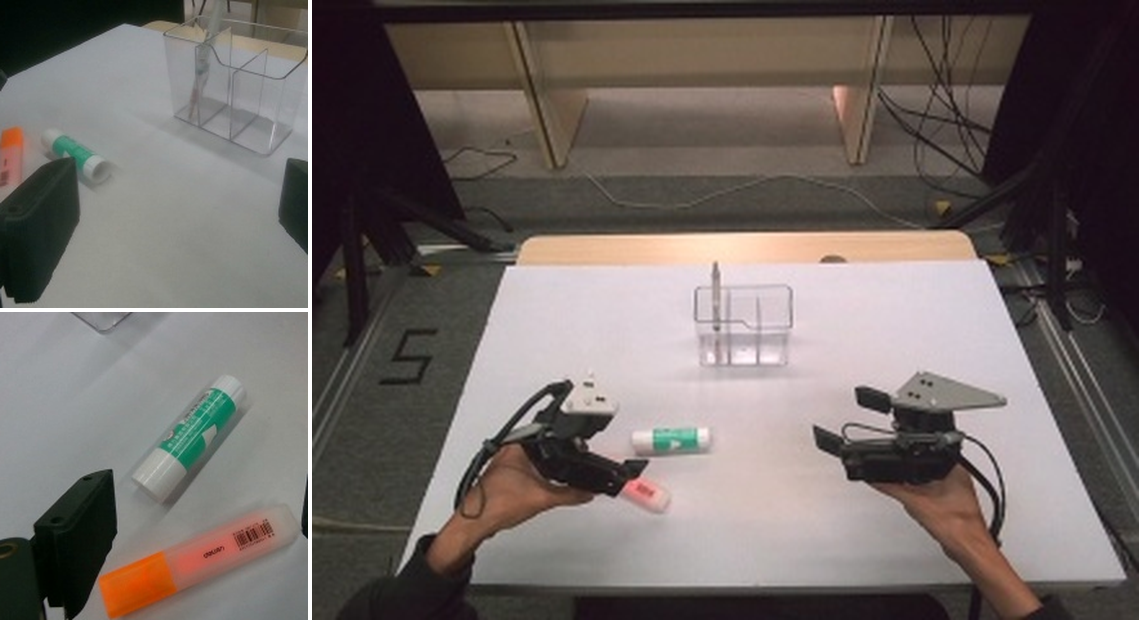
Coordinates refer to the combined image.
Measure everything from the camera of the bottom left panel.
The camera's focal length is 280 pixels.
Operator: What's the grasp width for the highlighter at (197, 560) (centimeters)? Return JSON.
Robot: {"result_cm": 2.3}
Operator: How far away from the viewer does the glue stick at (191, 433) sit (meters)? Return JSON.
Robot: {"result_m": 0.175}
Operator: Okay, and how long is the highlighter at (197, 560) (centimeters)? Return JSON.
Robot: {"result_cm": 11.7}
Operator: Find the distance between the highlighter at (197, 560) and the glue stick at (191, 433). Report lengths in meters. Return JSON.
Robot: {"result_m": 0.075}
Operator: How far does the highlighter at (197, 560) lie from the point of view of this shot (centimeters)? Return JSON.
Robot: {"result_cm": 15.7}
